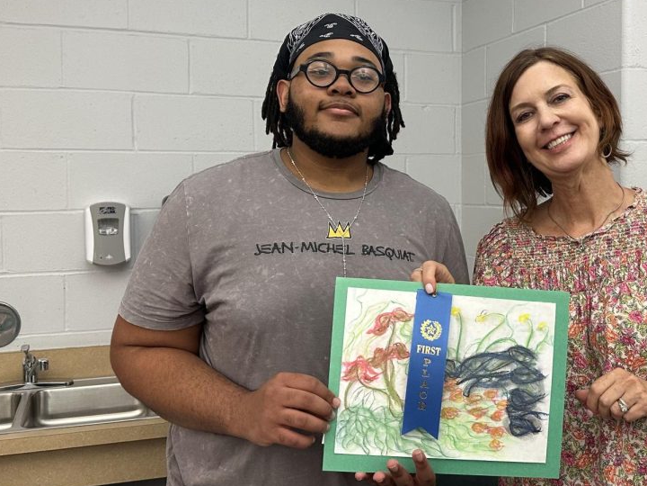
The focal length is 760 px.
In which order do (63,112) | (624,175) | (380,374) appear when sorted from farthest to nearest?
1. (63,112)
2. (624,175)
3. (380,374)

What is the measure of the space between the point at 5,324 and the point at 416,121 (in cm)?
157

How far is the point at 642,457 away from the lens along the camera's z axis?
4.14 ft

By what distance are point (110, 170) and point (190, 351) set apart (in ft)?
4.25

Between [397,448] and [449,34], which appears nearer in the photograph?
[397,448]

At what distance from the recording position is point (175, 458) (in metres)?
1.49

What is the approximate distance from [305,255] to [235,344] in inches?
7.9

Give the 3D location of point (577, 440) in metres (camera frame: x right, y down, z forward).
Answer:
(0.44, 0.34, 1.32)

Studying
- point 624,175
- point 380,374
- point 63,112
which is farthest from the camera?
point 63,112

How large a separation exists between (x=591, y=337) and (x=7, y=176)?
1.95 metres

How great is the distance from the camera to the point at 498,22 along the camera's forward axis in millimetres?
2627

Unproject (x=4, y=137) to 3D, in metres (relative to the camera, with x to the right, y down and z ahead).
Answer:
(-1.01, -0.34, 2.50)

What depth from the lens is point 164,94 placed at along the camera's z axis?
103 inches

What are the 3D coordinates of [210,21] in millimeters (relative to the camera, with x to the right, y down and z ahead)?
(-388, -767, 2636)

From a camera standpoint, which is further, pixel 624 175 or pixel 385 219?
pixel 624 175

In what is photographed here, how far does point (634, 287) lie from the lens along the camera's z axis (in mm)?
1263

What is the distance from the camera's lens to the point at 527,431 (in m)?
1.25

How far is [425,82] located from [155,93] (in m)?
1.00

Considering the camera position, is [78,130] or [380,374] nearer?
[380,374]

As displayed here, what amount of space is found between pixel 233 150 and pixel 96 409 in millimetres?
962

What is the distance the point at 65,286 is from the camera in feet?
8.53

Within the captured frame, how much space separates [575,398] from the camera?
1.32m

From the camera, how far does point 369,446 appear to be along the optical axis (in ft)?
4.11
